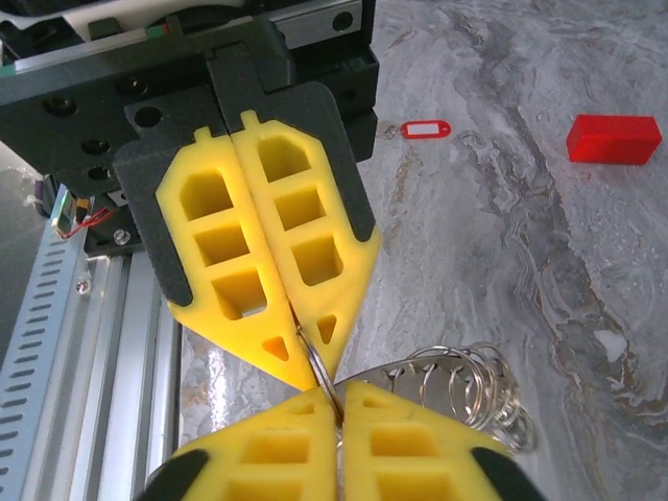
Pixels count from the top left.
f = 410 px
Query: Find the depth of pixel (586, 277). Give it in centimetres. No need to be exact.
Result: approx. 30 centimetres
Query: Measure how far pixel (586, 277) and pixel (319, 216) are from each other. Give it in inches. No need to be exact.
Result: approx. 11 inches
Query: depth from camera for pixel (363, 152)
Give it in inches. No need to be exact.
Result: approx. 6 inches
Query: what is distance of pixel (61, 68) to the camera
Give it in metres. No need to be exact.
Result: approx. 0.09 metres
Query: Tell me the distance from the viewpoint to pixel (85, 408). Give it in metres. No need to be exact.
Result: approx. 0.28 metres
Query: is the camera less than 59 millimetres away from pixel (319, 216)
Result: no
